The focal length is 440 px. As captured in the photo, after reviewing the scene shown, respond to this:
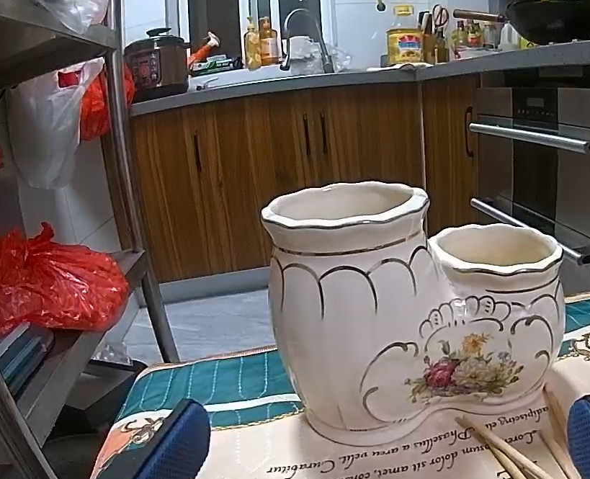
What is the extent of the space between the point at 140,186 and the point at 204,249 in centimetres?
34.7

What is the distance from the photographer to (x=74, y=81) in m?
0.876

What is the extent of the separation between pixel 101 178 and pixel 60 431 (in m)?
1.022

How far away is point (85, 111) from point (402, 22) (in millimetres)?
1378

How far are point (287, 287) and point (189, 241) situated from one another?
1509 mm

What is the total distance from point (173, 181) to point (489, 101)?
1103mm

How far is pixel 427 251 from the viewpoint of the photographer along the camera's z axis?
21.3 centimetres

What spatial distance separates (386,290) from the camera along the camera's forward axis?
0.640 ft

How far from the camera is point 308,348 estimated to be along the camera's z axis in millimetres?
207

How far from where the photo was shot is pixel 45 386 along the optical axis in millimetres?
416

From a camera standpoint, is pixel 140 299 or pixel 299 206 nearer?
pixel 299 206

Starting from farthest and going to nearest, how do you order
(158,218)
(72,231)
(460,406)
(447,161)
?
(158,218)
(447,161)
(72,231)
(460,406)

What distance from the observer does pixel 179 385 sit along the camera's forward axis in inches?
11.98

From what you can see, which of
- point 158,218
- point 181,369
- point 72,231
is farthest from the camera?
point 158,218

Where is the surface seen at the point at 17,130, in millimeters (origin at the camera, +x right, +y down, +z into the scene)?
(-636, -252, 838)

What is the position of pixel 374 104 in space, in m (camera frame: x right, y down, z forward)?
(0.274, -0.497, 1.559)

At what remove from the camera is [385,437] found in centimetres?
22.6

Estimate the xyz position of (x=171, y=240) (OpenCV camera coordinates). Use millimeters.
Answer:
(-477, -4, 1659)

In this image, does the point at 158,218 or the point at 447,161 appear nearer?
the point at 447,161

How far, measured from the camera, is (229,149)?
157.5 centimetres

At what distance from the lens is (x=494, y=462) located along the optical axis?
0.195 m

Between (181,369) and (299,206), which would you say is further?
(181,369)

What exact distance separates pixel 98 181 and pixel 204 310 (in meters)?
0.620
